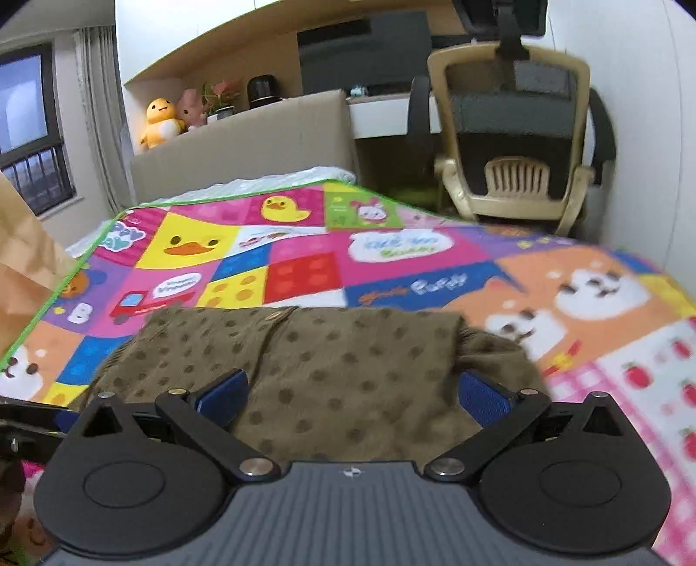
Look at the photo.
Question: is the camera less than 2 centimeters away from the spot at (376,510)
Reply YES or NO.
Answer: NO

Question: Distance of the spot at (326,210) from the lens?
Answer: approximately 79 centimeters

Question: How much distance separates the camera from the spot at (422,250)?
Answer: approximately 43 centimeters

